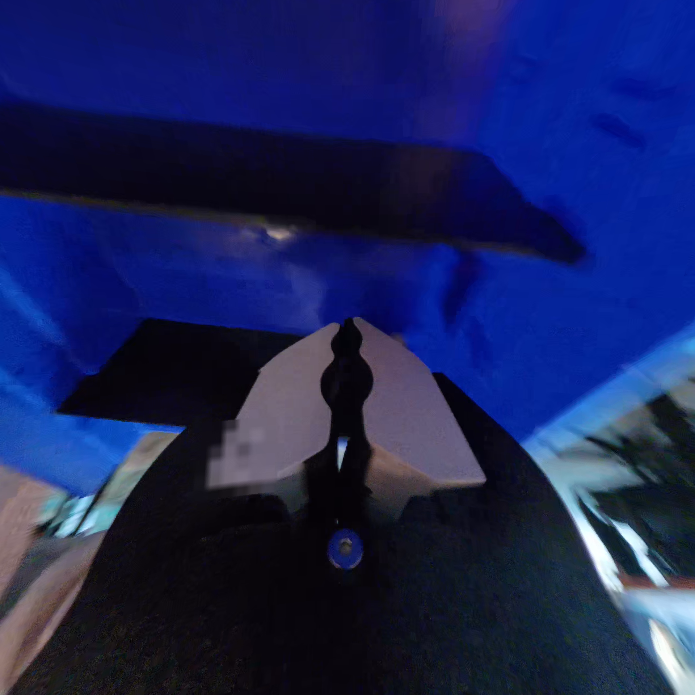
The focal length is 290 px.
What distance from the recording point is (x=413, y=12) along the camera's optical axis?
8.6cm

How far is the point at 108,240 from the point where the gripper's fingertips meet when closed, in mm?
131

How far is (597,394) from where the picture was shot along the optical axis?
0.070 meters

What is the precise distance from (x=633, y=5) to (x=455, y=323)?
0.097 meters

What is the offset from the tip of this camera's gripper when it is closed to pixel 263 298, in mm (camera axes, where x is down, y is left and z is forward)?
(-19, 49, 32)

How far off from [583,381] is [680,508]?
170.5 cm

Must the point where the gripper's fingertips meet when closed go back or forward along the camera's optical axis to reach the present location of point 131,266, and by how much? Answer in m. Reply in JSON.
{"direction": "forward", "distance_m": 0.020}

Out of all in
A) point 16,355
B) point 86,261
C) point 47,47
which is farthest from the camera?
point 86,261

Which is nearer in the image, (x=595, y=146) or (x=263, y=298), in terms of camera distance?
(x=595, y=146)

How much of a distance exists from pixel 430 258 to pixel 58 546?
1.271 ft

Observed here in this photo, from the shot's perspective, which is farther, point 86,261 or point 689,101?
point 86,261

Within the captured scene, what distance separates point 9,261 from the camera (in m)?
0.119

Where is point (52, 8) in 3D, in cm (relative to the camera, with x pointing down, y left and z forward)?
(-10.8, 9.4, 9.3)

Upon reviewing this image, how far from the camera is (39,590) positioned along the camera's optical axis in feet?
0.742

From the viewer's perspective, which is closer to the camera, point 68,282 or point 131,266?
point 68,282

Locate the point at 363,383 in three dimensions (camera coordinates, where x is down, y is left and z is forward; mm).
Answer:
(12, -5, 95)

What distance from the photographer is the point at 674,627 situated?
1584 mm

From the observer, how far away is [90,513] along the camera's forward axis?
1095 millimetres

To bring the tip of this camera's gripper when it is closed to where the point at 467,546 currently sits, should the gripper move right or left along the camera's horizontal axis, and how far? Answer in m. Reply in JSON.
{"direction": "right", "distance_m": 0.022}

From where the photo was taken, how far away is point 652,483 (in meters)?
1.222

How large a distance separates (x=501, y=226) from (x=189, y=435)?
3.64 inches

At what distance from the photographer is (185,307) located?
0.605ft

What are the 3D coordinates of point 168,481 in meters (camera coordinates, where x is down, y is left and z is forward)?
(0.029, 0.039, 0.063)

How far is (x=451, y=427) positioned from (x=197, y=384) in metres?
0.141

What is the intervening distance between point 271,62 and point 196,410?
0.150 m

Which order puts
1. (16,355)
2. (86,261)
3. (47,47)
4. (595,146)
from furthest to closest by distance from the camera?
1. (86,261)
2. (16,355)
3. (47,47)
4. (595,146)

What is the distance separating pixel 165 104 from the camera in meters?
0.108
